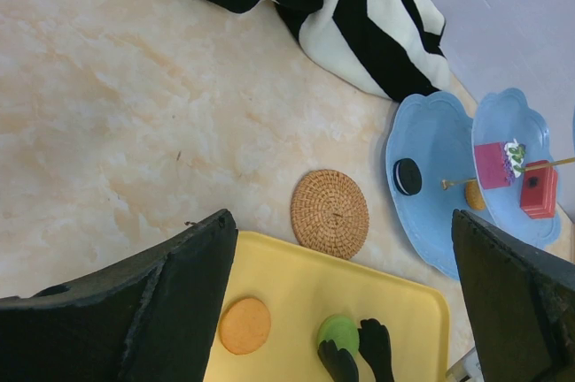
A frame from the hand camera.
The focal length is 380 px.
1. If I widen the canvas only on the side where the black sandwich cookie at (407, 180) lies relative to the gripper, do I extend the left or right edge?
right
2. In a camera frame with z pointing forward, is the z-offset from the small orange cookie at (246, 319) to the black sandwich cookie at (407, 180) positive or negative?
positive
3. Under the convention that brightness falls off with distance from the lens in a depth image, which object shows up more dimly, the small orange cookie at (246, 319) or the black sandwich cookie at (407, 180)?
the black sandwich cookie
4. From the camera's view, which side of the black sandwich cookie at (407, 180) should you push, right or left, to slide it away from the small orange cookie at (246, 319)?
left
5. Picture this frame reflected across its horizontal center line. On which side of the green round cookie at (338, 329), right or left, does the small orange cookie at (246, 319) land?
left
